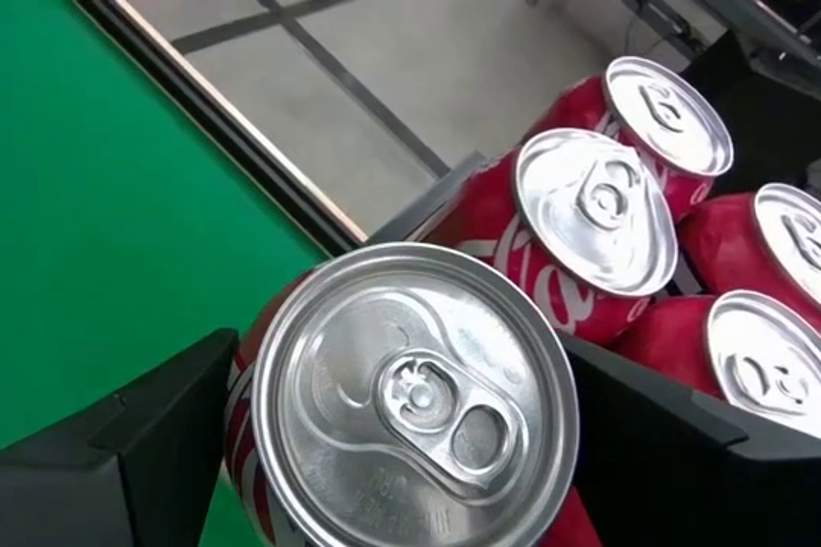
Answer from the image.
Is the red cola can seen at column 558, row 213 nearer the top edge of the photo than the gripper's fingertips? Yes.
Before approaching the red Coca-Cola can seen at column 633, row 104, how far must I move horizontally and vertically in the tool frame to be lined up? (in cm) Right 8.7 centimetres, up 5.0 centimetres.
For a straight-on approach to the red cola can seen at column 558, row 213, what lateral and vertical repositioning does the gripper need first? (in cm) Right 4.4 centimetres, up 2.4 centimetres.
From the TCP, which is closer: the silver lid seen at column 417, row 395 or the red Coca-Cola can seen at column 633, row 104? The silver lid.
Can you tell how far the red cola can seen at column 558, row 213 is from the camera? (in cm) Approx. 12.9 centimetres.
